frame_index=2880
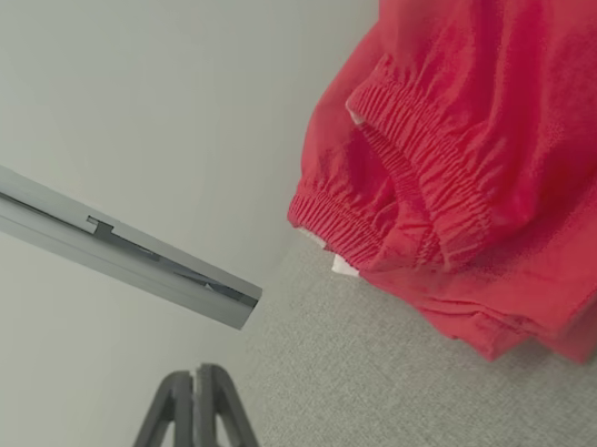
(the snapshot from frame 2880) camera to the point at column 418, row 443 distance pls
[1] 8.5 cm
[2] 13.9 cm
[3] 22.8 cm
3

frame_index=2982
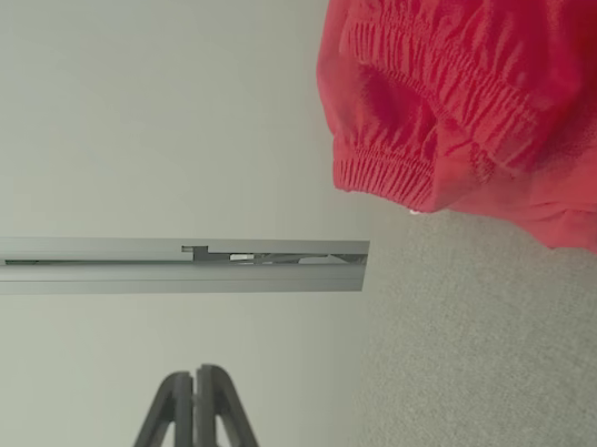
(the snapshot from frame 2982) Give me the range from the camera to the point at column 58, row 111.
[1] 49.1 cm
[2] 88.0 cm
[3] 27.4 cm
1

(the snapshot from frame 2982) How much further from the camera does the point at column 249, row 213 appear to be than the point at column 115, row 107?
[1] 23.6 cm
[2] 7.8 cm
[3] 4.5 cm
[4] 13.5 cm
2

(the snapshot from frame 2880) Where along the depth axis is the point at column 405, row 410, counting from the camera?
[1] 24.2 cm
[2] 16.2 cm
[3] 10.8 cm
1

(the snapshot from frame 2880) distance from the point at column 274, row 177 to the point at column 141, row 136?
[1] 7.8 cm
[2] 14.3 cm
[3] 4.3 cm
2

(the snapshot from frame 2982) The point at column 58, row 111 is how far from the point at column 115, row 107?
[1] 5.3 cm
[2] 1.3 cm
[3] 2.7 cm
1

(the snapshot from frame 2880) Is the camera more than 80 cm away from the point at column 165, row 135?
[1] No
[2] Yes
1

